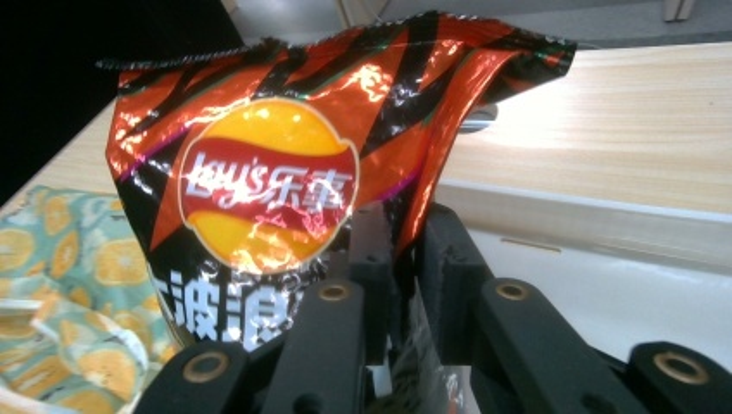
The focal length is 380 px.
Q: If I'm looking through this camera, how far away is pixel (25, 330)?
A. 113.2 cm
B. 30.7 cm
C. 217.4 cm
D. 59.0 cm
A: B
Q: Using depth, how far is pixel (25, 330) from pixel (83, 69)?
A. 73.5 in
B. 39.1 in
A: B
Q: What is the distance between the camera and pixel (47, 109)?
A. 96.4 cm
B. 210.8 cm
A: A
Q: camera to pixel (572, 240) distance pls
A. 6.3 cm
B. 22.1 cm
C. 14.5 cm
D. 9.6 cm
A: B
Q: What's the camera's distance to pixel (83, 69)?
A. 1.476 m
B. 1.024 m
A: B
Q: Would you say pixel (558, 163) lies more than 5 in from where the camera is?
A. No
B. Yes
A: B
